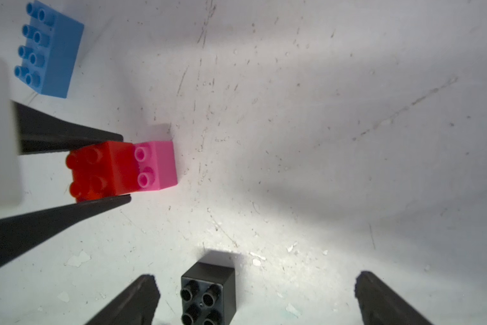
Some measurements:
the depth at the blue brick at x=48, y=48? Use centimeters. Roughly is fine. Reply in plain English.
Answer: The blue brick at x=48, y=48 lies at roughly 17 centimeters from the camera.
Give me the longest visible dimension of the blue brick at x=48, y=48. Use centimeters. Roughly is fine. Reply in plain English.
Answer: Measured end to end, the blue brick at x=48, y=48 is approximately 6 centimeters.
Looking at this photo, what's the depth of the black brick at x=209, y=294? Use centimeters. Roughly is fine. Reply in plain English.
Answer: The black brick at x=209, y=294 lies at roughly 13 centimeters from the camera.
